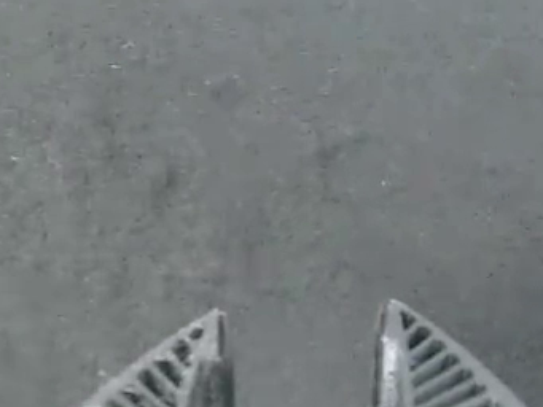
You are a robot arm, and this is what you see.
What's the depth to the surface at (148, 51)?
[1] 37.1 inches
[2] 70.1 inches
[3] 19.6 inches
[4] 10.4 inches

[4] 10.4 inches

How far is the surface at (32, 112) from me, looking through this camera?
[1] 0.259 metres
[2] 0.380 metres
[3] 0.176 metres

[1] 0.259 metres

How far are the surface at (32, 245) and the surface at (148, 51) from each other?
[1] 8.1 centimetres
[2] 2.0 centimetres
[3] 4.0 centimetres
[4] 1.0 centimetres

[1] 8.1 centimetres

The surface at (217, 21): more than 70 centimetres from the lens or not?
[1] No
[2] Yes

[1] No

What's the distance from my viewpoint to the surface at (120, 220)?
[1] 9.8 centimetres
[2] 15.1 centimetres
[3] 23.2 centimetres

[3] 23.2 centimetres

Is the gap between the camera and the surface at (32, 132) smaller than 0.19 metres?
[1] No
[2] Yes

[1] No

